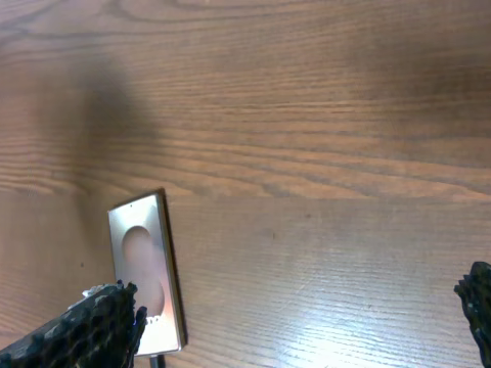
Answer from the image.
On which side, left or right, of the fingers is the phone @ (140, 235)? Left
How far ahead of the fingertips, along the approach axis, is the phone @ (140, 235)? 232 millimeters
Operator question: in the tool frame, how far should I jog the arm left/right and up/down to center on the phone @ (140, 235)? 161 millimeters to the left, 132 millimeters down
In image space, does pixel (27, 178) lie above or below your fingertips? Above
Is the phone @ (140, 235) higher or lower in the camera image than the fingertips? Higher
